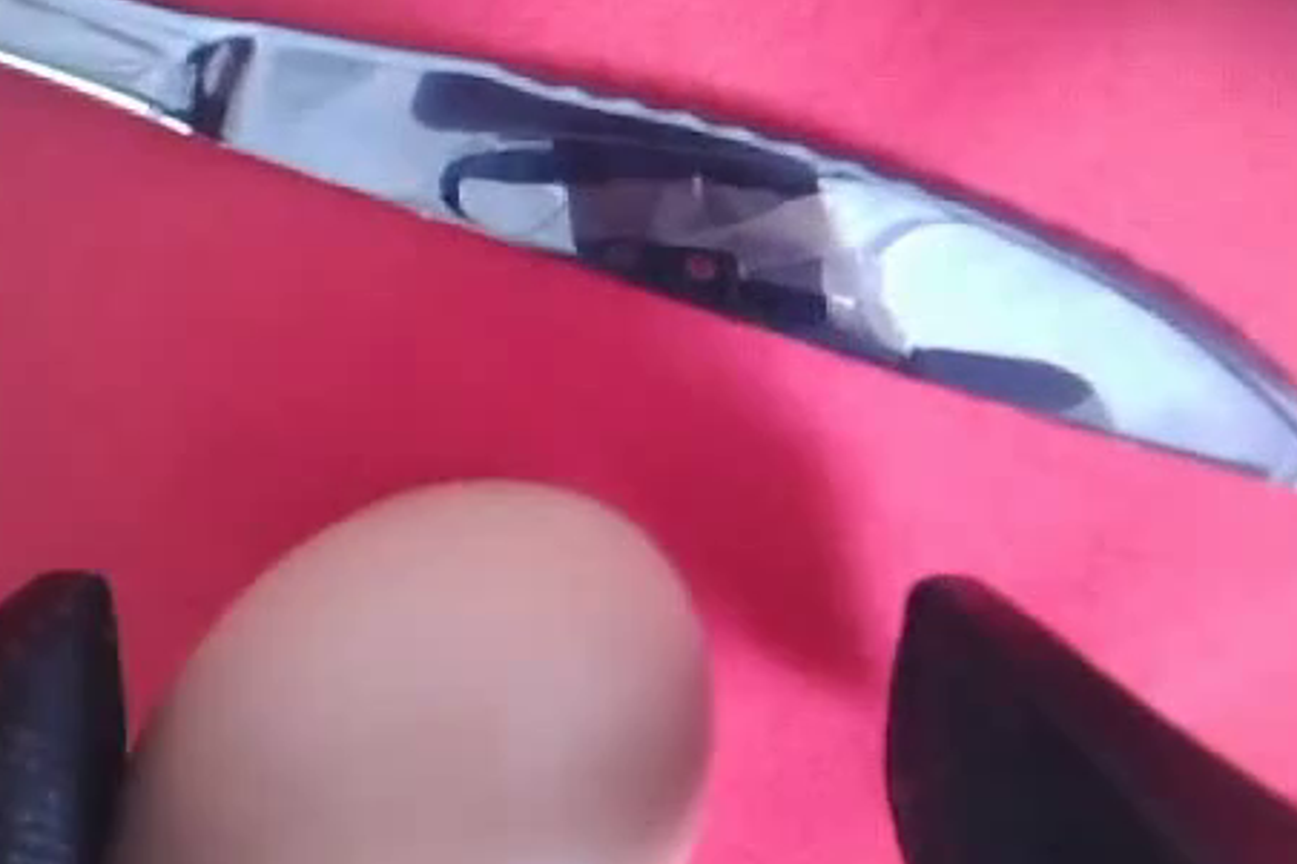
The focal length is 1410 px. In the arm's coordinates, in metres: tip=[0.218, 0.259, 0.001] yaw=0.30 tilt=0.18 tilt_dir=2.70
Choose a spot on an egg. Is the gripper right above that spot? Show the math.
Egg: pixel (426, 753)
Spot straight below the gripper: (520, 679)
Error right in the image ≈ -0.005 m
Error up in the image ≈ 0.004 m
Image right, in the arm's axes = (cos(yaw), sin(yaw)) = (cos(0.30), sin(0.30)) = (0.955, 0.296)
Image up, in the arm's axes = (-sin(yaw), cos(yaw)) = (-0.296, 0.955)
Move = error right × image right + error up × image up = -0.005 × (0.955, 0.296) + 0.004 × (-0.296, 0.955) = (-0.006, 0.002) m
Goal = tip + move = (0.218, 0.259) + (-0.006, 0.002) = (0.212, 0.261) m
Distance to move = √((-0.006)² + 0.002²) = 0.006 m
Lined up (within 0.02 m)? 0.006 < 0.02, so yes
